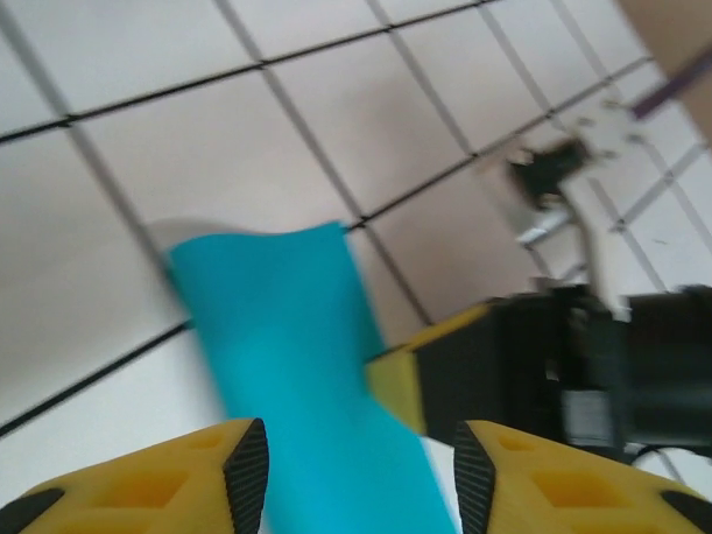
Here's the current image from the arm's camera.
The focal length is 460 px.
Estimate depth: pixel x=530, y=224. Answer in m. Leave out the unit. 0.174
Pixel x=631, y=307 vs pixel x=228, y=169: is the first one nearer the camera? Yep.
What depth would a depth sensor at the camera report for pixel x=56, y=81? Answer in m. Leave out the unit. 0.197
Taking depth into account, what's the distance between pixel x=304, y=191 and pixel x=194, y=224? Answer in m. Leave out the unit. 0.058
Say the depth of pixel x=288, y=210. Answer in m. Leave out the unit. 0.228
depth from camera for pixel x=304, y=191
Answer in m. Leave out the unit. 0.235
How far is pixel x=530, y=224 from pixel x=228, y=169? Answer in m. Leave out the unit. 0.138
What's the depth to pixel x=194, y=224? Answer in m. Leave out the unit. 0.205
